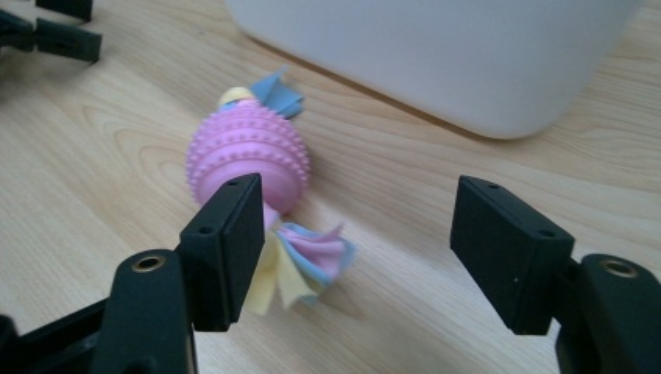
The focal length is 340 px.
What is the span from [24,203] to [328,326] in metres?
0.205

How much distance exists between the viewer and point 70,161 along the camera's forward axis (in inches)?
8.78

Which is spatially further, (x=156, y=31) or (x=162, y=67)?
(x=156, y=31)

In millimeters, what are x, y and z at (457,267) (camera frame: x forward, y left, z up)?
(156, -59, -37)

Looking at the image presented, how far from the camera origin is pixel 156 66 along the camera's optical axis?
0.877 ft

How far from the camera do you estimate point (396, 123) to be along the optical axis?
20.5 centimetres

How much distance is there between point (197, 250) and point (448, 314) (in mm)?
117

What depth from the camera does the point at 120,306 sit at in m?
0.057

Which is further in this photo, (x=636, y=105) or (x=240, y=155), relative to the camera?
(x=636, y=105)

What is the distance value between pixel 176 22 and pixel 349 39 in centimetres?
19.0

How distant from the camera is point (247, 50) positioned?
0.863 feet

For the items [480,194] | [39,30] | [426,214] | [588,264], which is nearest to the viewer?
[588,264]

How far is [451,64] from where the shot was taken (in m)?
0.162

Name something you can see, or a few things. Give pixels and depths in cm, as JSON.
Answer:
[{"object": "toy", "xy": [248, 161], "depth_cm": 13.8}]

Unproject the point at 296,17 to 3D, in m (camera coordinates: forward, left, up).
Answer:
(0.205, 0.020, 0.103)

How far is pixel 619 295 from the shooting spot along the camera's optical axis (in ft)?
0.191

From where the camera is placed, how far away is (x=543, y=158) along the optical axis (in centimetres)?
18.1

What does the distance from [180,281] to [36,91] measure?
30.7 centimetres
